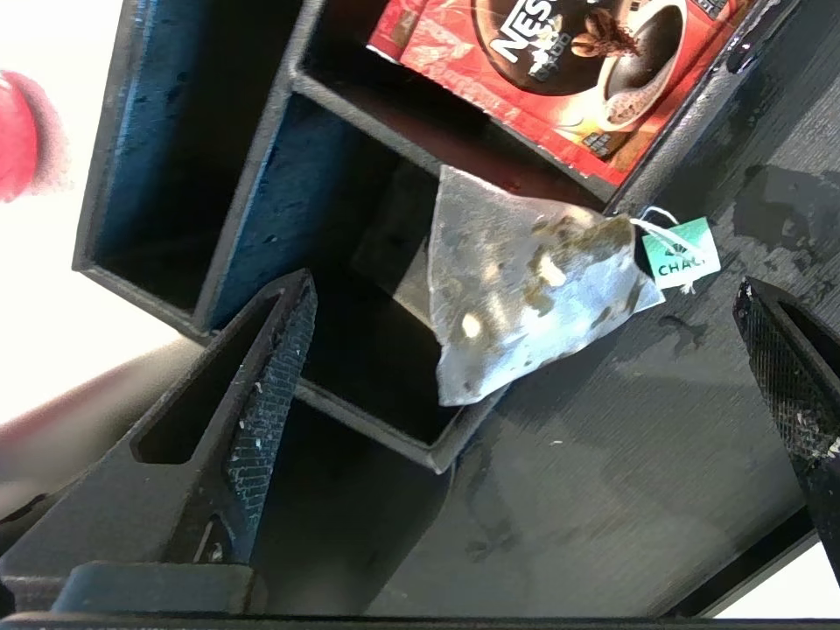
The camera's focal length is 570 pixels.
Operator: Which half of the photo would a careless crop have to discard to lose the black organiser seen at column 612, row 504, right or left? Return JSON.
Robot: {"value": "right"}
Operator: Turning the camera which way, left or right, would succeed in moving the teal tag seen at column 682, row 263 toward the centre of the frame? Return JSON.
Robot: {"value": "right"}
